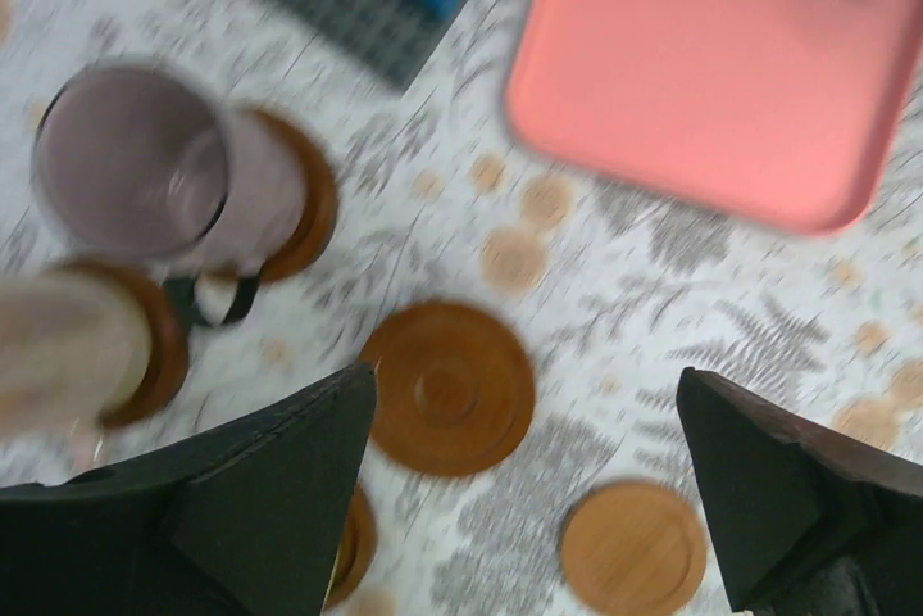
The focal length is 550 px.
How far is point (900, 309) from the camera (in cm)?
33.1
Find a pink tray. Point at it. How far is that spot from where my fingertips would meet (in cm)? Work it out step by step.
Where the fingertips would meet: pixel (526, 383), depth ≈ 14.9 cm
Pink tray: pixel (726, 102), depth ≈ 32.4 cm
Ahead = object depth − fingertip depth = 32.4 − 14.9 = 17.5 cm
Right of the fingertips ≈ 11.5 cm
Down from the fingertips ≈ -14.4 cm
Distance = √(ahead² + right² + down²) = √(17.5² + 11.5² + (-14.4)²) = 25.4 cm
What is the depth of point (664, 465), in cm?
33.8
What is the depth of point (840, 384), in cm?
33.4
